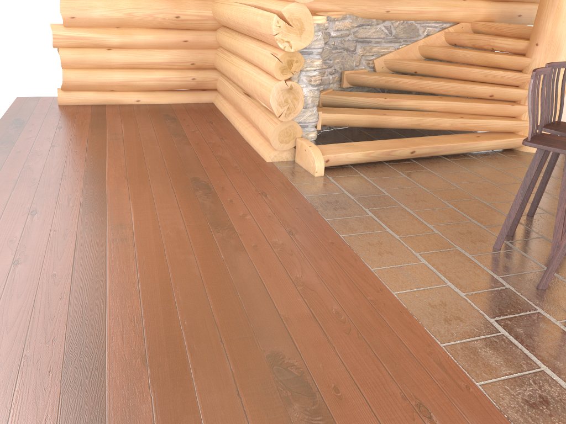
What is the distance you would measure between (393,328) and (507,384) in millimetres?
635

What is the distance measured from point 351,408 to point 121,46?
6605 millimetres

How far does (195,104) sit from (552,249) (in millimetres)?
5774

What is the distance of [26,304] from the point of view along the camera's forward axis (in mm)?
2846

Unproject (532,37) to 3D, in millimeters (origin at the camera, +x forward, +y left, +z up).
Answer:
(5895, -3001, 2104)

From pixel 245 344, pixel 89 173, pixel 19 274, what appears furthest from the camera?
pixel 89 173

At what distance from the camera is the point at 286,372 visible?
244 centimetres

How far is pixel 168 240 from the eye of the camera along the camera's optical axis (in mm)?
3635

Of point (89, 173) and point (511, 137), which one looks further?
point (511, 137)

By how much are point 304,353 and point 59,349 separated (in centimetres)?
126

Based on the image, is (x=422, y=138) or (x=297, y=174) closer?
(x=297, y=174)

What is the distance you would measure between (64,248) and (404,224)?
2630mm

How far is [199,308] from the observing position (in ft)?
9.46

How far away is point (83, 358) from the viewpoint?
247 centimetres

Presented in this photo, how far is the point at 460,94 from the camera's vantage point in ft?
20.6

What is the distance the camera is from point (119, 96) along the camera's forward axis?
7504 mm

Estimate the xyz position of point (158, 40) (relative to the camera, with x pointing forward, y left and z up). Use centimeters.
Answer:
(734, 186, 258)

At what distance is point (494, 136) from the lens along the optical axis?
6.06 meters

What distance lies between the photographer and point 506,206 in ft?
14.9

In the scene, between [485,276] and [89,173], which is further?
[89,173]

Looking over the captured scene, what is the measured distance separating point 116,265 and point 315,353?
1.51 m

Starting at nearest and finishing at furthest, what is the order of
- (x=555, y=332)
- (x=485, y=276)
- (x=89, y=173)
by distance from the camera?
(x=555, y=332)
(x=485, y=276)
(x=89, y=173)

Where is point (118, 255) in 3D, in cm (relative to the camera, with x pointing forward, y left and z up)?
(340, 114, -30)
